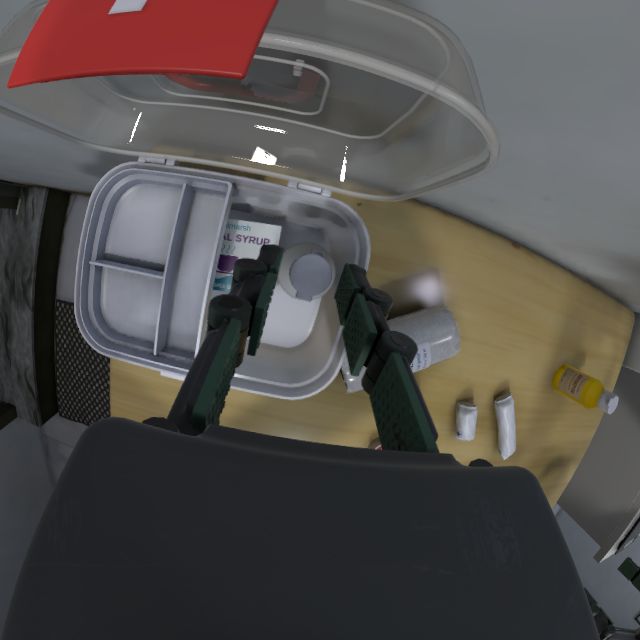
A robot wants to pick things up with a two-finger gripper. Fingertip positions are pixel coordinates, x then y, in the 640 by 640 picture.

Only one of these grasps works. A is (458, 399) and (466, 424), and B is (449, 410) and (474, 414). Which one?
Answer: B

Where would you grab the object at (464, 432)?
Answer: [[439, 428], [480, 414]]

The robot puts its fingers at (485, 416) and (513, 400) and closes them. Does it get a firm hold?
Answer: Yes

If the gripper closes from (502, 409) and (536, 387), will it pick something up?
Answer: No

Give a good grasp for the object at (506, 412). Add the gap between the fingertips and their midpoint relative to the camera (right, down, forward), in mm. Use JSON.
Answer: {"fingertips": [[482, 436], [519, 421]], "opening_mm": 65, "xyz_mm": [246, 148, 360]}

